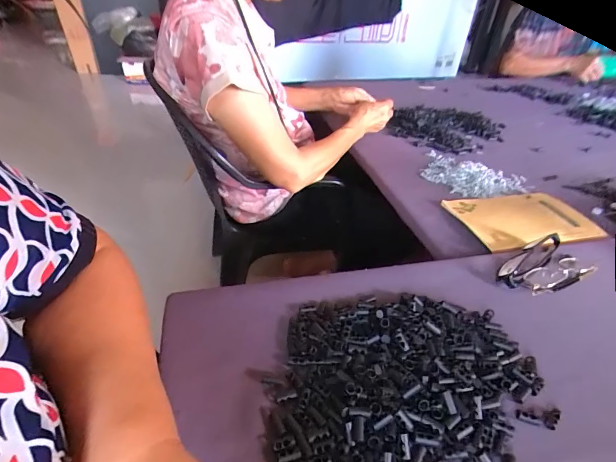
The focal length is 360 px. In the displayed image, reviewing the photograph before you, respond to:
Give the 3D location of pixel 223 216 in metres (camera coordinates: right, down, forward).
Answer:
(-0.203, -0.036, 0.857)

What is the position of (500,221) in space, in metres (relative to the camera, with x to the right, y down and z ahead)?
(0.310, -0.016, 0.574)

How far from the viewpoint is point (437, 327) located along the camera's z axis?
0.36 m

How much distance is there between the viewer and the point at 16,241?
0.711 feet

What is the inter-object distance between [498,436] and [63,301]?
35.5 centimetres

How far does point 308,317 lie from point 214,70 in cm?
38.9

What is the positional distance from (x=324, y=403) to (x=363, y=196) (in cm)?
51.0

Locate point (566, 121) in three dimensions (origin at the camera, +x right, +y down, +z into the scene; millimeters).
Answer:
(775, -330, 1069)

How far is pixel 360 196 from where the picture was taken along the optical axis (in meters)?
0.75

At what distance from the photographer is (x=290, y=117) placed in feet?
2.52

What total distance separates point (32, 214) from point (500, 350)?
418 mm

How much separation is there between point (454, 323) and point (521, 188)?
447 millimetres

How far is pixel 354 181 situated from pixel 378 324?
1.373ft

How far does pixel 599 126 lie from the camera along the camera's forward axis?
1.03 m

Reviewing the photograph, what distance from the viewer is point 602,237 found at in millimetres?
557

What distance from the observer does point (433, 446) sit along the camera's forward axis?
284 mm

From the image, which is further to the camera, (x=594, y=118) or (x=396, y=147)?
(x=594, y=118)

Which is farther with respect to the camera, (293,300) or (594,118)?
(594,118)

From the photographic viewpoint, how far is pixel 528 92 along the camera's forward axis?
4.370 feet

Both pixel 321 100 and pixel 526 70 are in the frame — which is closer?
pixel 321 100

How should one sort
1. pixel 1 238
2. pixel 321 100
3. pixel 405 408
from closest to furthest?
pixel 1 238 → pixel 405 408 → pixel 321 100

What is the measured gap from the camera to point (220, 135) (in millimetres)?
693

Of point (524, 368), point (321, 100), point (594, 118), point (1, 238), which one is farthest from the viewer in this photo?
point (594, 118)
